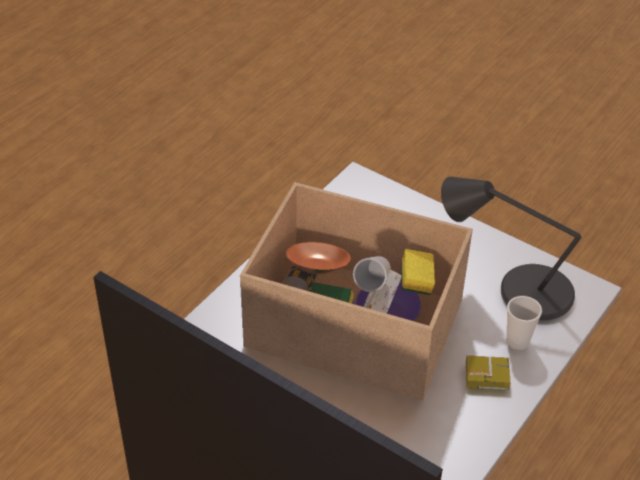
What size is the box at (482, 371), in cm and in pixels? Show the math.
True size ~ 8.9 cm
Edges: (466, 371), (509, 373)
Apparent size = sqrt((509 - 466)**2 + (373 - 371)**2) = 43 px
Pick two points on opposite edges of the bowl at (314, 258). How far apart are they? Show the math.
True size ~ 13.2 cm
Edges: (288, 258), (350, 258)
Apparent size = 350 - 288 = 62 px
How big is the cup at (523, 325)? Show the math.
True size ~ 11.4 cm
Edges: (522, 349), (525, 296)
Apparent size = sqrt((525 - 522)**2 + (349 - 296)**2) = 53 px
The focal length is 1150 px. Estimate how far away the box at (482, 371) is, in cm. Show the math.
Depth = focal length * true size / apparent size = 1150 * 8.9 / 43 = 238.0 cm
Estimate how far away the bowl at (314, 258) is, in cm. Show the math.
Depth = focal length * true size / apparent size = 1150 * 13.2 / 62 = 244.8 cm
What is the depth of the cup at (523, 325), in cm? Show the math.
Depth = focal length * true size / apparent size = 1150 * 11.4 / 53 = 247.4 cm
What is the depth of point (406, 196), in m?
2.787
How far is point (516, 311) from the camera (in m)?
2.436
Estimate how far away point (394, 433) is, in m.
2.285
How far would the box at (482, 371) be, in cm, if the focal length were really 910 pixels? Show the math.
Depth = focal length * true size / apparent size = 910 * 8.9 / 43 = 188.3 cm
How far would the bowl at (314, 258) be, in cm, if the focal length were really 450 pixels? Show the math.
Depth = focal length * true size / apparent size = 450 * 13.2 / 62 = 95.8 cm
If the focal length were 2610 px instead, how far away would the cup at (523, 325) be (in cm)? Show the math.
Depth = focal length * true size / apparent size = 2610 * 11.4 / 53 = 561.4 cm
